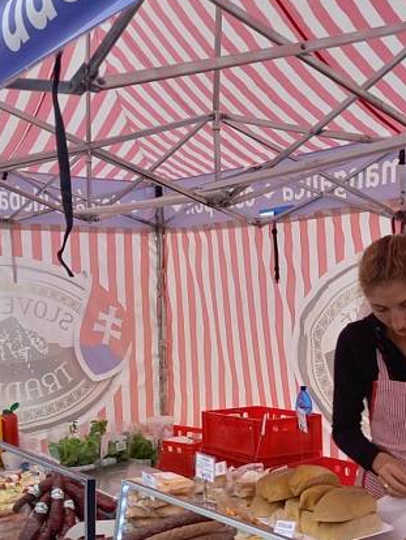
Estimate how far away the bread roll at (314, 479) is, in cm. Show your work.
Edges: (290, 491), (339, 478)
True span: about 23.0 cm
Span in pixels = sqrt((339 - 290)^2 + (491 - 478)^2) = 51 px
Focal length: about 720 px
Distance from the camera = focal length * true span / span in pixels = 720 * 23.0 / 51 = 324.7 cm
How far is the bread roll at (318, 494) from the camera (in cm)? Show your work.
Edges: (300, 510), (329, 485)
True span: about 16.1 cm
Span in pixels = sqrt((329 - 300)^2 + (510 - 485)^2) = 38 px
Distance from the camera = focal length * true span / span in pixels = 720 * 16.1 / 38 = 305.1 cm
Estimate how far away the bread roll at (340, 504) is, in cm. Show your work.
Edges: (311, 512), (375, 498)
True span: about 26.4 cm
Span in pixels = sqrt((375 - 311)^2 + (512 - 498)^2) = 66 px
Distance from the camera = focal length * true span / span in pixels = 720 * 26.4 / 66 = 288.0 cm
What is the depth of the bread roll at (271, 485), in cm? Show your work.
Edges: (255, 490), (290, 490)
True span: about 16.0 cm
Span in pixels = 290 - 255 = 35 px
Distance from the camera = focal length * true span / span in pixels = 720 * 16.0 / 35 = 329.1 cm
